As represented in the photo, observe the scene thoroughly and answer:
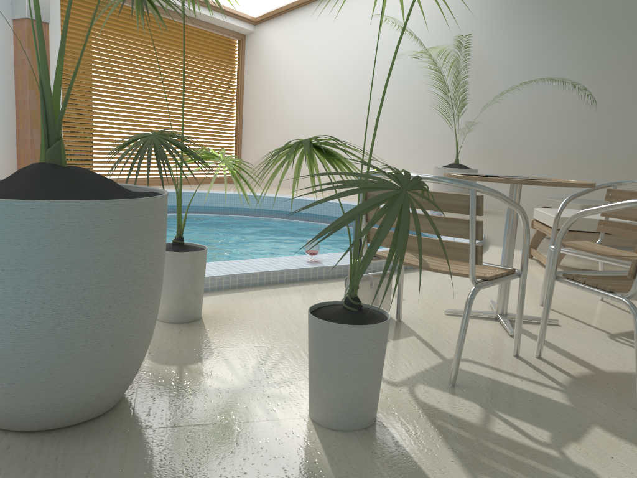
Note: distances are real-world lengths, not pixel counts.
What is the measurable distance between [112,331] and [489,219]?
22.0 feet

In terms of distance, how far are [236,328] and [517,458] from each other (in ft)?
4.31

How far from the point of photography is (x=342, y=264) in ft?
11.6

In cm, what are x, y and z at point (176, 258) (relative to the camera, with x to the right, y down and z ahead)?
(-62, 8, 239)

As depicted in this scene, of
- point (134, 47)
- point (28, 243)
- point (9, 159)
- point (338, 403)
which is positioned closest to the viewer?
point (28, 243)

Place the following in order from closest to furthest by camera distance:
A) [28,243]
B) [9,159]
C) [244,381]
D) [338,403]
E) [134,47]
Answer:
[28,243] → [338,403] → [244,381] → [9,159] → [134,47]

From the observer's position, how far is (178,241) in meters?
2.48

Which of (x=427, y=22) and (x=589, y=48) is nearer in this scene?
(x=589, y=48)

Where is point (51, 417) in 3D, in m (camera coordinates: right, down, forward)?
(-0.71, 0.47, 1.46)

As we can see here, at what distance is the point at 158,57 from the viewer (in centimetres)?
964

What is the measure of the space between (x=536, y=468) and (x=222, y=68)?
35.2 feet

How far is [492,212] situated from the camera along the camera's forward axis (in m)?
8.51

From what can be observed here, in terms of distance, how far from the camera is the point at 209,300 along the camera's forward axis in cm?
285

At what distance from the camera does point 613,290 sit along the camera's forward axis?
78.3 inches

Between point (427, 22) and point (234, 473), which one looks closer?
point (234, 473)

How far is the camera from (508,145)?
29.0 feet

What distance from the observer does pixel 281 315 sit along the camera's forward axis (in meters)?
2.66

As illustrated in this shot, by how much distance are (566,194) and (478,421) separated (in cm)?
764

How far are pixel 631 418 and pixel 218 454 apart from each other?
52.0 inches

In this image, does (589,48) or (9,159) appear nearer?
(9,159)

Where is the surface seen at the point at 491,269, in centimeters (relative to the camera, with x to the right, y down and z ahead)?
(70, 12, 224)

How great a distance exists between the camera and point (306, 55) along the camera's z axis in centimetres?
1053

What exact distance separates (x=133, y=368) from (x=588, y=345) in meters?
1.97
